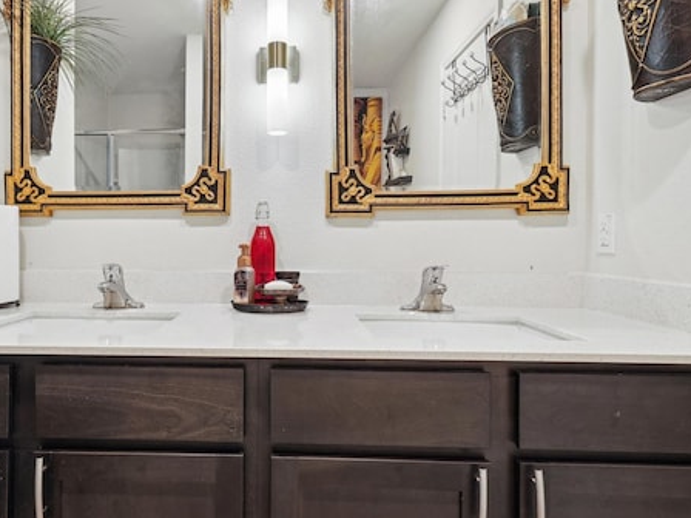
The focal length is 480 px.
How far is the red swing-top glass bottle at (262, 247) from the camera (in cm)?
147.5
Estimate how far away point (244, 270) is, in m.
1.428
